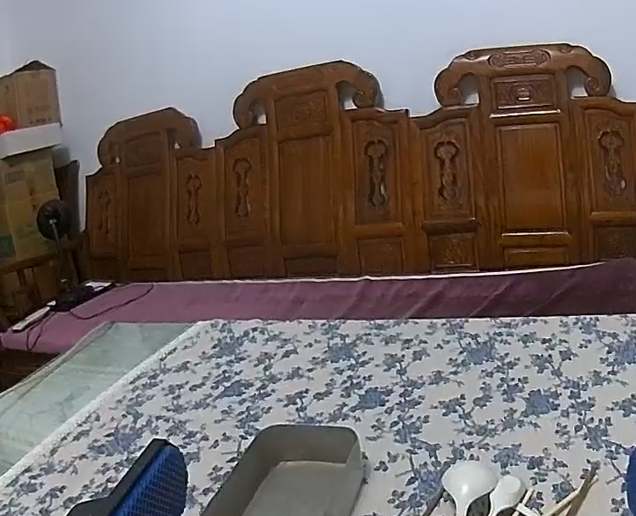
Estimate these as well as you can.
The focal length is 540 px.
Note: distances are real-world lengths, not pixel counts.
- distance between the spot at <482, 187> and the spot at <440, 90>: 1 ft
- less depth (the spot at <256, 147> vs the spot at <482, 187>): the spot at <482, 187>
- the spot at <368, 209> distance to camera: 6 ft
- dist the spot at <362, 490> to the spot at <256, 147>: 5 ft
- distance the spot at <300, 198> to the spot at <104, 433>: 4 ft
